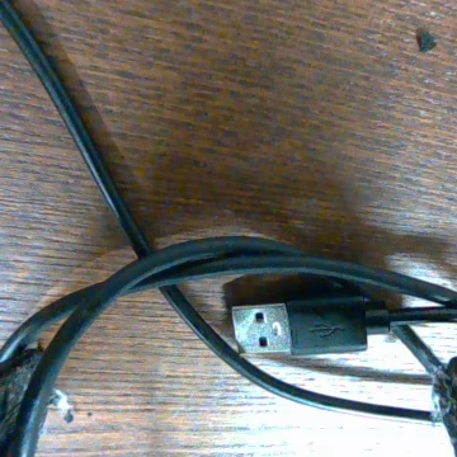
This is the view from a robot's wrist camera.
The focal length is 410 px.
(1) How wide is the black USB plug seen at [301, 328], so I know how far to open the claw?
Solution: Approx. 1.3 centimeters
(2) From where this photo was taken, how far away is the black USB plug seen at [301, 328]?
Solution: Approx. 9.5 centimeters
